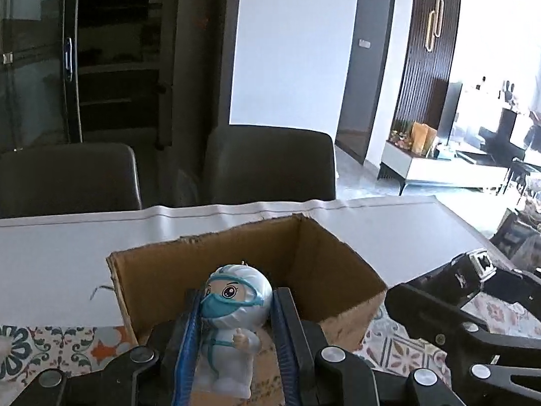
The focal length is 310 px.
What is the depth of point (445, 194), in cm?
256.5
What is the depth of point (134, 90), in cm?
292.6
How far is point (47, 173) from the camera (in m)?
0.601
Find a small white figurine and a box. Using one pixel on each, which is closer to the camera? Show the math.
Small white figurine: pixel (238, 296), depth ≈ 10.7 cm
Box: pixel (339, 291), depth ≈ 33.7 cm
Depths: 10.7 < 33.7
Closer: small white figurine
